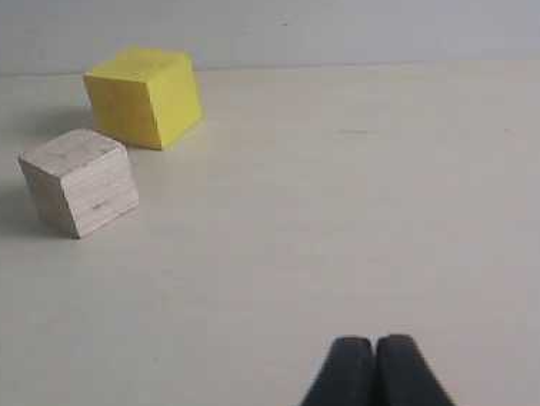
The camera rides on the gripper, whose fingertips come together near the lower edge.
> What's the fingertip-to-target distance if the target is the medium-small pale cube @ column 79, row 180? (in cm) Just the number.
38.8
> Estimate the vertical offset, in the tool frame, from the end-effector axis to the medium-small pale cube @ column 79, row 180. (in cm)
down 7.9
